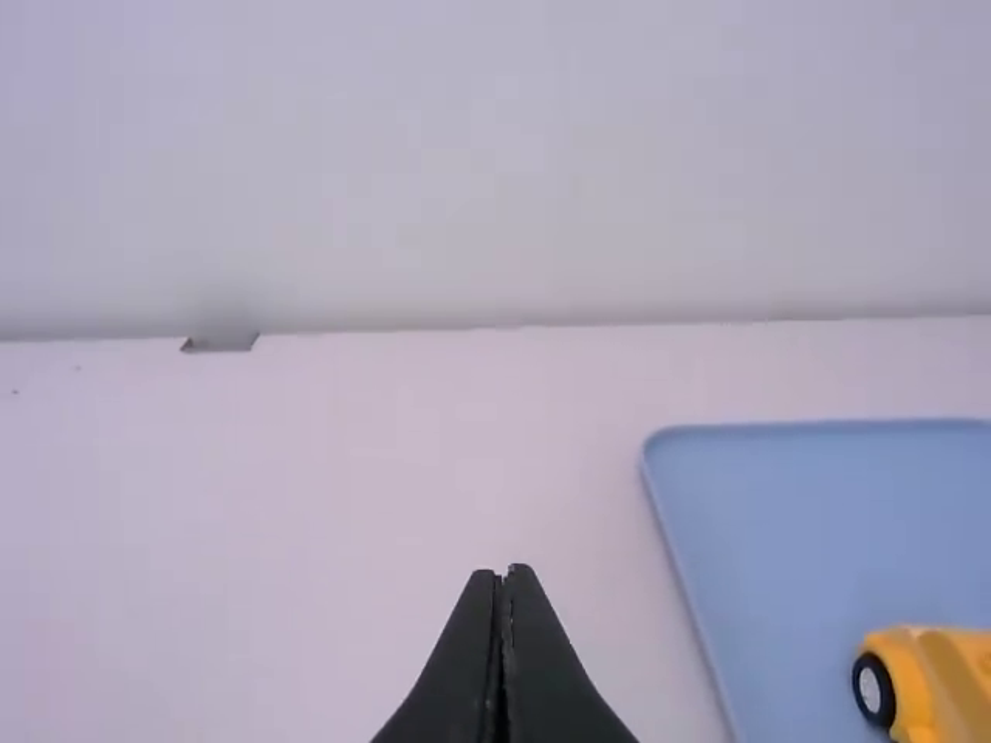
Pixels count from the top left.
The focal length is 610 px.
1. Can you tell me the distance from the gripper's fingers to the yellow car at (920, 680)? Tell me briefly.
Estimated at 0.233 metres.
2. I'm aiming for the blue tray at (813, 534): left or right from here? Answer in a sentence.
That's right.
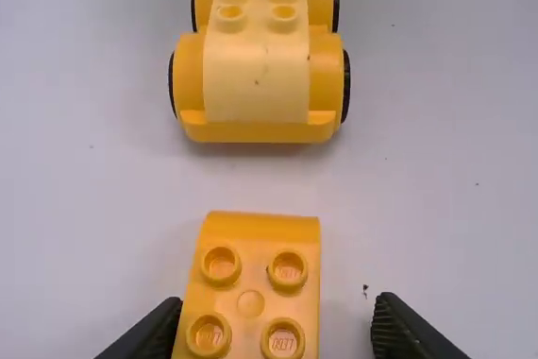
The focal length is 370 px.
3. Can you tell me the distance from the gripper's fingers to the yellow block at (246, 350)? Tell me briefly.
Estimated at 0.018 metres.
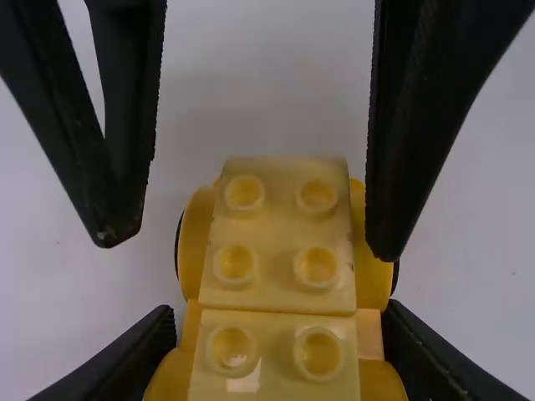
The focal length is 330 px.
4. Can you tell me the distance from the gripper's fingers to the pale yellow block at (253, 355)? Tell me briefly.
Estimated at 0.034 metres.
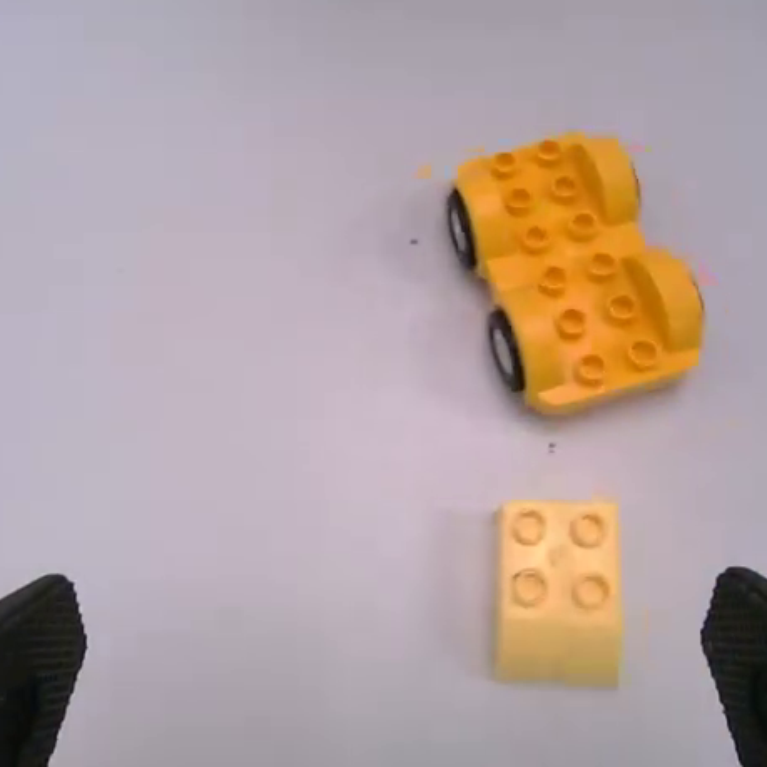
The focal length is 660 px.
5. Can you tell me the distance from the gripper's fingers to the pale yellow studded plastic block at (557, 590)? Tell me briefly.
Estimated at 0.091 metres.
